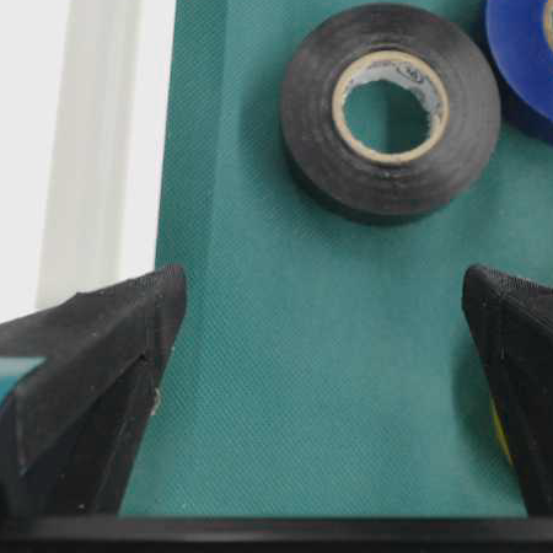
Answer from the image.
Query: How wide is the black roll at (398,43), so I know how far to open the claw? In cm, please.
Result: 7.0 centimeters
Query: For this image, determine the depth of the black roll at (398,43). In cm, please.
Result: 25.2 centimeters
